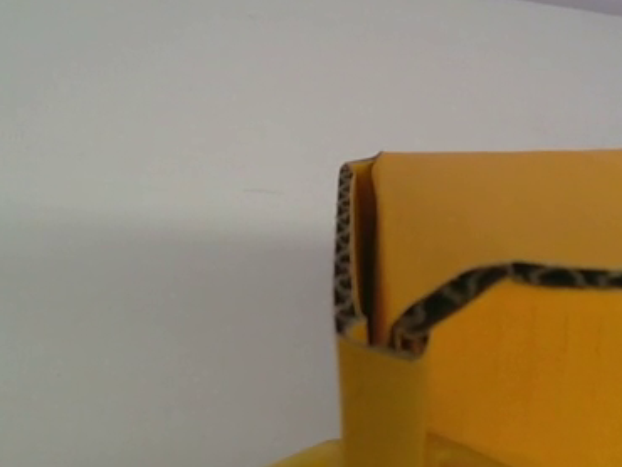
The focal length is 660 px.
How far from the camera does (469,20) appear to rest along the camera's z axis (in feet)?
1.663

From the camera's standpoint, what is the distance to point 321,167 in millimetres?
367

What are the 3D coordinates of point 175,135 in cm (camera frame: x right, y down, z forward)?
(-7.4, -5.4, 36.9)

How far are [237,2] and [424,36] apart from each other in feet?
0.449

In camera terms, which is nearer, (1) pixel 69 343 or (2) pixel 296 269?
(1) pixel 69 343

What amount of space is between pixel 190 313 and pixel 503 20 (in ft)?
1.202

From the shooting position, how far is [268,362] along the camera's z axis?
0.923 feet

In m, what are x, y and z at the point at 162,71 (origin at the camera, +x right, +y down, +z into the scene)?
(-0.089, -0.098, 0.406)

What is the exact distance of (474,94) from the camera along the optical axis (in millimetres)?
439

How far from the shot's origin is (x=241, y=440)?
0.843ft

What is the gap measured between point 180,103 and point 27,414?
0.651ft

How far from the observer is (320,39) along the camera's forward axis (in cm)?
45.7

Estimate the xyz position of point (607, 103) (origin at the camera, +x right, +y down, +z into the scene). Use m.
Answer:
(0.214, -0.094, 0.458)

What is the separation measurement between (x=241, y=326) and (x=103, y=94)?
0.572 feet

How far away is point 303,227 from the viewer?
33.6 centimetres

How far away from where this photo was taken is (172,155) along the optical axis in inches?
14.10

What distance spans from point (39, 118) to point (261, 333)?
0.177m

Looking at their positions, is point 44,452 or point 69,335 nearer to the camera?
point 44,452

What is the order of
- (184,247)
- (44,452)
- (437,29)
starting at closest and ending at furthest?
(44,452), (184,247), (437,29)

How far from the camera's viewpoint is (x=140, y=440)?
251mm

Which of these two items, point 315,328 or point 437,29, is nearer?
point 315,328

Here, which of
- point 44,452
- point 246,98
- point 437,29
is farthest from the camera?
point 437,29

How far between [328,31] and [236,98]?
0.353ft
